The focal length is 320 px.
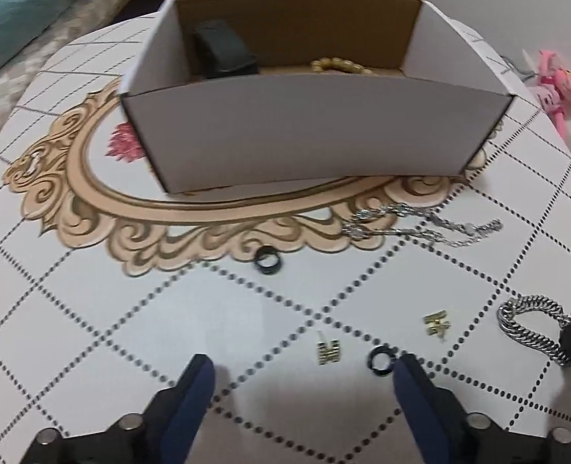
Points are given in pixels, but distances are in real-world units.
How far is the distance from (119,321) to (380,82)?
157 millimetres

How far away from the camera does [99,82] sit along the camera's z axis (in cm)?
22.5

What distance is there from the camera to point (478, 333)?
13.0 centimetres

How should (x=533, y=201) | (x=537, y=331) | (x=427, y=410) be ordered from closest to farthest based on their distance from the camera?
1. (x=427, y=410)
2. (x=537, y=331)
3. (x=533, y=201)

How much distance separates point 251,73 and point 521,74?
2.766 ft

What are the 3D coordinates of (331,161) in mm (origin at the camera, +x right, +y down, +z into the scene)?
(23, -36, 156)

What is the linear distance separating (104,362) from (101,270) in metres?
0.048

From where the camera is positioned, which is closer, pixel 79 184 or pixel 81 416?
pixel 81 416

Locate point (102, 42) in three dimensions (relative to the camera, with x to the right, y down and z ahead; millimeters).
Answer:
(-211, -226, 269)

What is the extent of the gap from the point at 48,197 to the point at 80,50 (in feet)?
0.763

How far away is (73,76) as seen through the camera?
238mm

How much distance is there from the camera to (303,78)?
109mm

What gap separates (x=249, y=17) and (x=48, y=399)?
25.8cm

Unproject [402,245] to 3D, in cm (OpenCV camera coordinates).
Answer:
(5.9, 0.6, 15.2)

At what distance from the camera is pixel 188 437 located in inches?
2.97

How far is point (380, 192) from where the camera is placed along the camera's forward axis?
0.547 ft

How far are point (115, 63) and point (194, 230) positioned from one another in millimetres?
220

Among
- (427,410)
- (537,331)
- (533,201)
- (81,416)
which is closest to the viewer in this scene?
(427,410)

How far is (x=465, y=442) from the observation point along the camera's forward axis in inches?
2.25

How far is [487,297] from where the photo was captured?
0.139m

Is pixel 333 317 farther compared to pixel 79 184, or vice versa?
pixel 79 184

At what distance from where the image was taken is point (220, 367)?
124mm

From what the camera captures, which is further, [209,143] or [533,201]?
[533,201]
